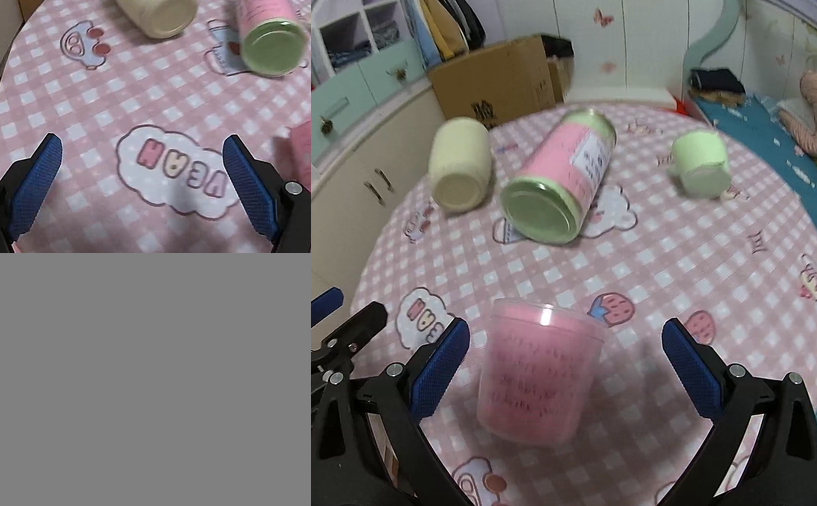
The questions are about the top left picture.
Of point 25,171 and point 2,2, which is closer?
point 25,171

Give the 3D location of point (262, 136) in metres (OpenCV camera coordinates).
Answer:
(0.090, 0.012, 0.197)

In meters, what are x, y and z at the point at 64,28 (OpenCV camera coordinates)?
(-0.096, -0.100, 0.230)

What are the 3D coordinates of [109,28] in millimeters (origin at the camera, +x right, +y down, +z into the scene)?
(-48, -101, 238)

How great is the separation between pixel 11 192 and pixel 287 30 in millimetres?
223

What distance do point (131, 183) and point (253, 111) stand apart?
0.401 ft

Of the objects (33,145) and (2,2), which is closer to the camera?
(33,145)

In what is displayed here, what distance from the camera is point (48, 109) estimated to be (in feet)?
0.604

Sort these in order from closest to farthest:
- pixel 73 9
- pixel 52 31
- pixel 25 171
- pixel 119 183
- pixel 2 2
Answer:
1. pixel 25 171
2. pixel 119 183
3. pixel 52 31
4. pixel 73 9
5. pixel 2 2

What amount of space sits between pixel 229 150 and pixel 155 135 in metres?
0.080

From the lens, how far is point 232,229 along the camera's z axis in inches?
6.21

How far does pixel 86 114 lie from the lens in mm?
187

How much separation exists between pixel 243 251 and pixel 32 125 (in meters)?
0.180

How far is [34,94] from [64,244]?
12.3 centimetres

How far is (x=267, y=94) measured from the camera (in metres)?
0.220

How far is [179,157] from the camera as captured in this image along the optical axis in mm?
180

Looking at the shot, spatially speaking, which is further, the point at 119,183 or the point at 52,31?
the point at 52,31

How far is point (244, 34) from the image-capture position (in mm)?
202

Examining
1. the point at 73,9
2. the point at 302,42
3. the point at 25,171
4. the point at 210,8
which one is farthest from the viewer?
the point at 210,8

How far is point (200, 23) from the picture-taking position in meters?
0.260

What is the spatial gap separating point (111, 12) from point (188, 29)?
0.088 metres

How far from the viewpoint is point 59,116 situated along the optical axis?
7.21 inches

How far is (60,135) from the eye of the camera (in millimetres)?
175
